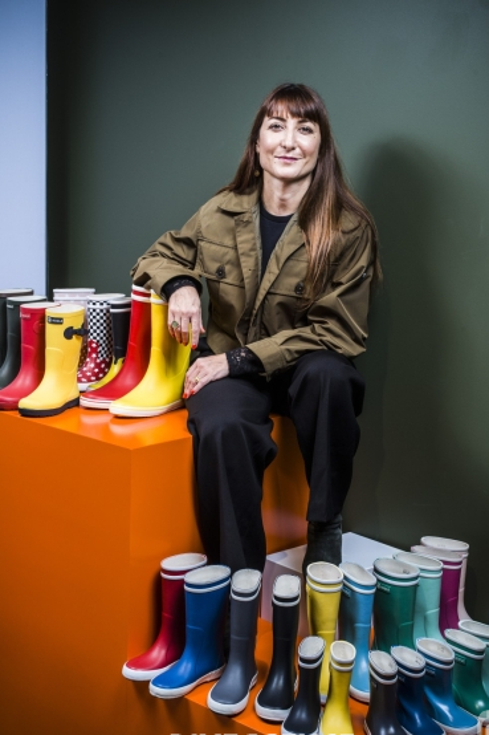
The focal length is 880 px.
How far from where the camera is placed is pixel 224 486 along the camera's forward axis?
82.8 inches

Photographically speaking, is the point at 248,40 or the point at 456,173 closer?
the point at 456,173

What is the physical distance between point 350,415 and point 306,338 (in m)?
0.26

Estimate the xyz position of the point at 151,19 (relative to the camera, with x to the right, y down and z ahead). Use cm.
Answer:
(-35, -131, 333)

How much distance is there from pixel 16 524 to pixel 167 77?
70.3 inches

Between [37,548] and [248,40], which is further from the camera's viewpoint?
[248,40]

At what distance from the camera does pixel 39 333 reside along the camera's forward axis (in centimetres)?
246

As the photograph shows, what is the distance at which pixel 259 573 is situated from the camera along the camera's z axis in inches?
80.7

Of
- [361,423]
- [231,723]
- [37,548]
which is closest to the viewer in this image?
[231,723]

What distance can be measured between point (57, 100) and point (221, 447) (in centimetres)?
231

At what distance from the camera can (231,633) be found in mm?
1968

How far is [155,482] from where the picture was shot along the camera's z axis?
2119 millimetres

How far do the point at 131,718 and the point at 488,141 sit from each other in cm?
173

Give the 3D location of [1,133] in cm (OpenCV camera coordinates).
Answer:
(-99, -96, 362)

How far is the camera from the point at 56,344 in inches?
94.3

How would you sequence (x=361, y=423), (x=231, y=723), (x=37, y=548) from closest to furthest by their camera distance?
1. (x=231, y=723)
2. (x=37, y=548)
3. (x=361, y=423)

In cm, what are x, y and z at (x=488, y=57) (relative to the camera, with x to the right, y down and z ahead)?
(65, -82, 235)

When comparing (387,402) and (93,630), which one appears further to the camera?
(387,402)

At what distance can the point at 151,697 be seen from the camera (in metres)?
2.04

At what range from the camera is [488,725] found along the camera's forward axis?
1.87 meters

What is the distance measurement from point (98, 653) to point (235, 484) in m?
0.54

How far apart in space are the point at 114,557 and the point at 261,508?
1.45 feet

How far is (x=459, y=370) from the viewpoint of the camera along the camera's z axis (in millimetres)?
2501
